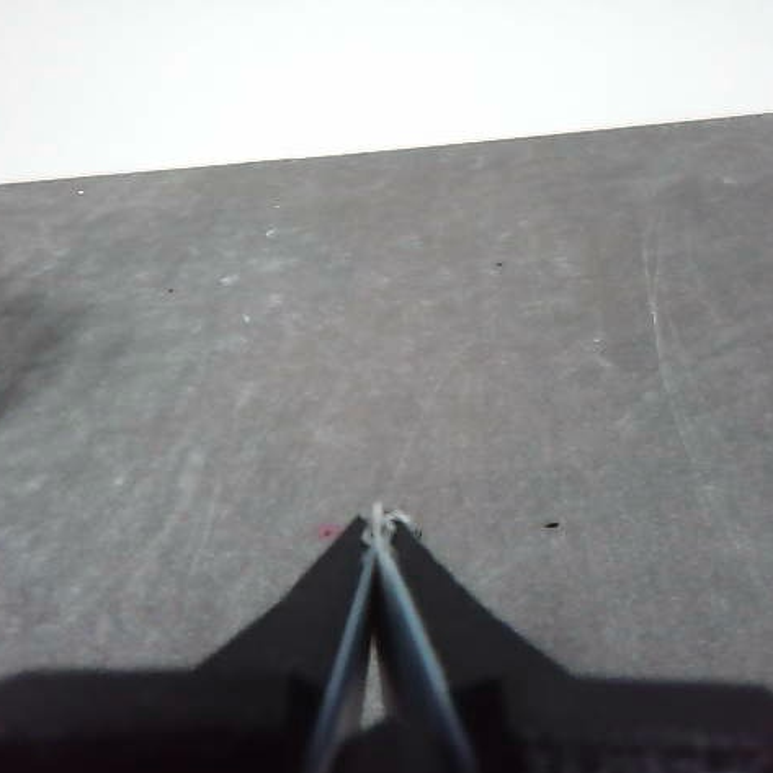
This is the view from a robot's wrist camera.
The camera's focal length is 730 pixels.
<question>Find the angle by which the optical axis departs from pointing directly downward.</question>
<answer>around 56 deg</answer>
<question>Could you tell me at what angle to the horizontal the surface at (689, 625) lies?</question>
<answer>around 0 deg</answer>
